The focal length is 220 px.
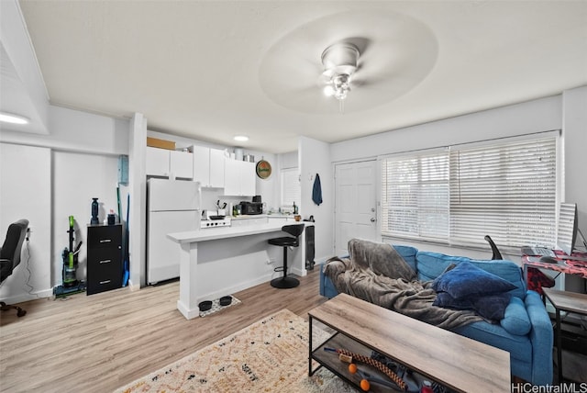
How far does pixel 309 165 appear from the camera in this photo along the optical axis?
4.46 m

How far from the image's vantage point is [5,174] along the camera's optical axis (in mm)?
2744

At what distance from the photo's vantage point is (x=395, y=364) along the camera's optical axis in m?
1.57

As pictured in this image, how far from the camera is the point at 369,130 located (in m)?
4.03

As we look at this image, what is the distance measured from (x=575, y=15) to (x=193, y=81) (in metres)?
3.02

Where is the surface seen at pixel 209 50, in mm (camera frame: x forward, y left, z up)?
(1838, 695, 1204)

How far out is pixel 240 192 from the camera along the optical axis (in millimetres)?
5031

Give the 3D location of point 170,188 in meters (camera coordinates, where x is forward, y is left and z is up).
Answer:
(3.56, 1.98, 0.12)

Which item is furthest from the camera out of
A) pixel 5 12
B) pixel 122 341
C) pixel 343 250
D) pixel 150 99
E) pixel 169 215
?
pixel 343 250

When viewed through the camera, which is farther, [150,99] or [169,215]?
[169,215]

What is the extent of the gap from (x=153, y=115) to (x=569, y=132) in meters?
5.21

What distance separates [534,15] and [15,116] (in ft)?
15.1

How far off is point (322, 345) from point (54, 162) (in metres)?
4.23

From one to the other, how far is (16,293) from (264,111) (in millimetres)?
3925

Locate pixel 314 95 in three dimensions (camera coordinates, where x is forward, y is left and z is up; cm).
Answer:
(253, -24, 115)

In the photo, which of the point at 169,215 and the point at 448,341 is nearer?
the point at 448,341

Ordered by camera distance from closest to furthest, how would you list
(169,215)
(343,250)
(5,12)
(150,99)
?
(5,12) < (150,99) < (169,215) < (343,250)

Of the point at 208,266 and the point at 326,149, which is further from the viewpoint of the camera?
the point at 326,149

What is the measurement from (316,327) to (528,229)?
2.93 m

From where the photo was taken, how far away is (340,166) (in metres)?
4.84

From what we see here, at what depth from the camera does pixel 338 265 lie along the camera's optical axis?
2758 millimetres

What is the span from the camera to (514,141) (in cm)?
289

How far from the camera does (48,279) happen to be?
118 inches
